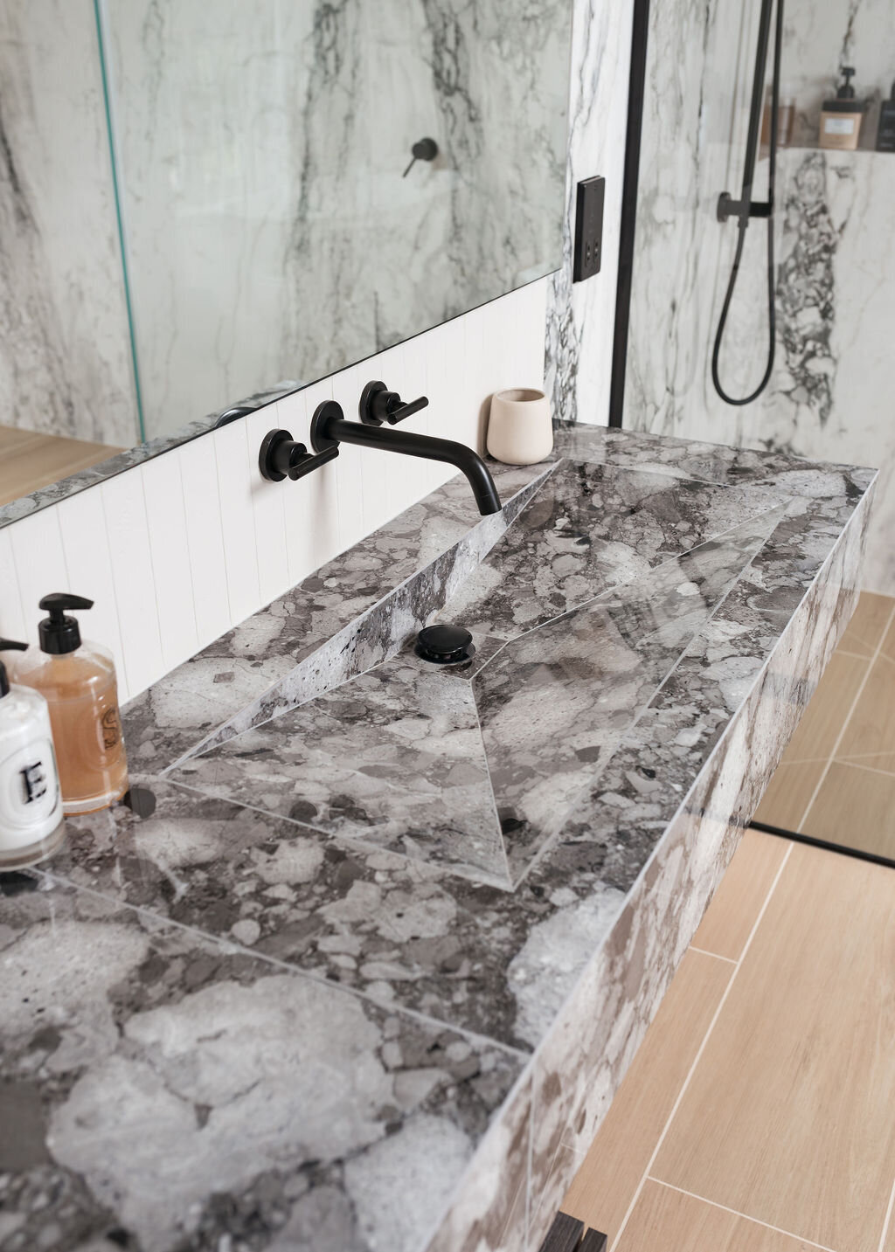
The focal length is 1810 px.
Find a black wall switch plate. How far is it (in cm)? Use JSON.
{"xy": [588, 228], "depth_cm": 237.1}
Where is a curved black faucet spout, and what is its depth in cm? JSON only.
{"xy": [405, 446], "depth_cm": 177.4}
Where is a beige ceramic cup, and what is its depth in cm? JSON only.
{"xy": [520, 425], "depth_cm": 218.8}
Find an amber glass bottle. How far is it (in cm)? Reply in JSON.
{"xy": [78, 708], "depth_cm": 149.9}
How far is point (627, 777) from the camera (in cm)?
158.9
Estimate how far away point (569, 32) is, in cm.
218.8
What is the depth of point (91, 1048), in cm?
134.3
